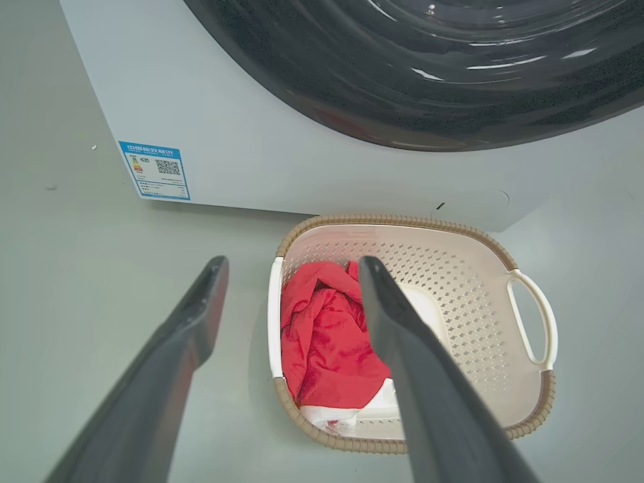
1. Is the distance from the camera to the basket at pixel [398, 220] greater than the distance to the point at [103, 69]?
Yes.
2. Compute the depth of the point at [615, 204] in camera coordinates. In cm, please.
Approximately 82.8 cm.
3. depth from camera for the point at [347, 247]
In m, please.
Approximately 0.430 m.
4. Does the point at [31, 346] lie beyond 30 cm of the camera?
Yes.
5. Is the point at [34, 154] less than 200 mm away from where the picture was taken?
No.
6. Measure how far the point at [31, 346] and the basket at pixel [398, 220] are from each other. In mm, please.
Approximately 476 mm.
